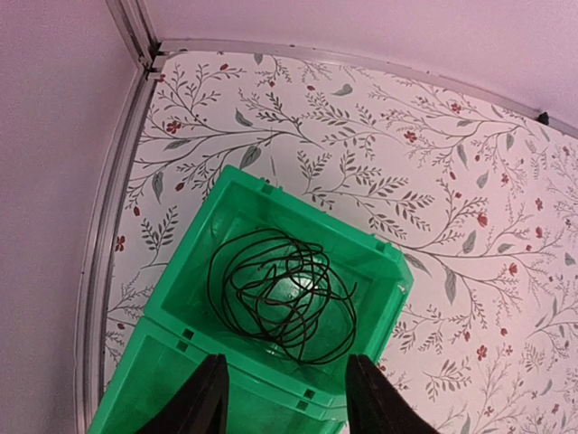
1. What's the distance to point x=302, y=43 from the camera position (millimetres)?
352 millimetres
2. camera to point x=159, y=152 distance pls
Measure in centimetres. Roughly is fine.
30 centimetres
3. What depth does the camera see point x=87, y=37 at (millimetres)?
238 millimetres
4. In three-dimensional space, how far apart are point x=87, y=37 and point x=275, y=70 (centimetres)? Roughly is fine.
22 centimetres
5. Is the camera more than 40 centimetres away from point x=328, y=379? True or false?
false
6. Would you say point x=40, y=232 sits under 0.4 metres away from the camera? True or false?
true
